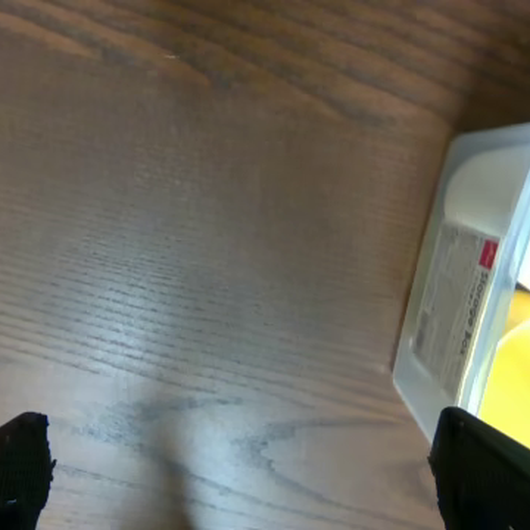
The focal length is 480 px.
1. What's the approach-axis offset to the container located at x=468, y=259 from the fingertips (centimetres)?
Approximately 14 cm.
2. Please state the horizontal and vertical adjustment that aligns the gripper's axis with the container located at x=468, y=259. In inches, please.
Shift 5 in to the right and 1 in down.
